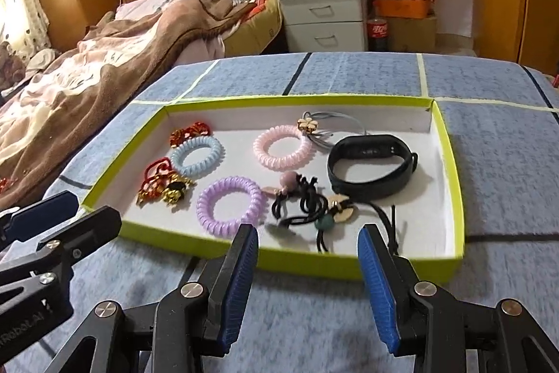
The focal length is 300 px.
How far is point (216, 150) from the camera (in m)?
0.259
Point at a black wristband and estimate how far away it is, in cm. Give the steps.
Pixel: (368, 146)
Edge pixels: (327, 167), (415, 167)
Apparent size = 415 − 327 = 88 px
True size ≈ 6.5 cm
Distance from the camera = focal length × true size / apparent size = 300 × 6.5 / 88 = 22.2 cm
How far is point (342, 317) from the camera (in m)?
0.146
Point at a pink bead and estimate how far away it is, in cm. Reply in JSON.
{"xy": [287, 179], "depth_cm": 21.2}
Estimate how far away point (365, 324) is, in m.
0.140
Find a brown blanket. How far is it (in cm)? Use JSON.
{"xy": [64, 122], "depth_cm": 54.6}
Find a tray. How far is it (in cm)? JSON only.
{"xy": [430, 212], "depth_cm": 18.6}
